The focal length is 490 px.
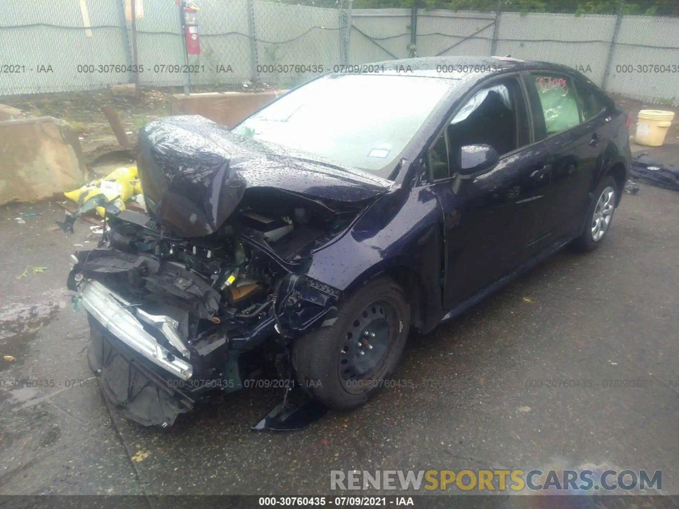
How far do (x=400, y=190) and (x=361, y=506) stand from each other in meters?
1.58

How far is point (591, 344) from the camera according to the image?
3.41m

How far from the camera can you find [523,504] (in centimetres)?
225

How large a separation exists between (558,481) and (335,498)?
109 centimetres

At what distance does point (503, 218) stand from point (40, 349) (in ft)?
10.5

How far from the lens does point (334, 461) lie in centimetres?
244

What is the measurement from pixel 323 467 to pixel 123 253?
1595 mm

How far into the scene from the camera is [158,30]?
11.1 meters

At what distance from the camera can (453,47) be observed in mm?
15805

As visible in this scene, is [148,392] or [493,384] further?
[493,384]

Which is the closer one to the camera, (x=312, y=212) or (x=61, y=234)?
(x=312, y=212)

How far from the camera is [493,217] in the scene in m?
3.16

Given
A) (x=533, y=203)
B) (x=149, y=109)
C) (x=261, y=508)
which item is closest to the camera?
(x=261, y=508)

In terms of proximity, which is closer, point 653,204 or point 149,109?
point 653,204

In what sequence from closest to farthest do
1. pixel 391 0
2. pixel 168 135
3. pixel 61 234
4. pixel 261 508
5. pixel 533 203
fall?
pixel 261 508
pixel 168 135
pixel 533 203
pixel 61 234
pixel 391 0

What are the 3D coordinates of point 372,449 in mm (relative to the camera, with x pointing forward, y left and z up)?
(2512, -168, -1005)

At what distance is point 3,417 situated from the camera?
2693 mm

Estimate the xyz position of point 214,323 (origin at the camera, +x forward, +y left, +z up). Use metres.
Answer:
(2.35, 0.60, -0.33)

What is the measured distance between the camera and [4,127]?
5230mm

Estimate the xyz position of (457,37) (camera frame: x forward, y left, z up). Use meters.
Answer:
(15.69, -3.80, 6.98)

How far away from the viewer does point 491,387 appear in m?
2.97

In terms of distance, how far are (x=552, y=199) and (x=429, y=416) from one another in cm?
200

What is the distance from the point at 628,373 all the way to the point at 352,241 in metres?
2.06
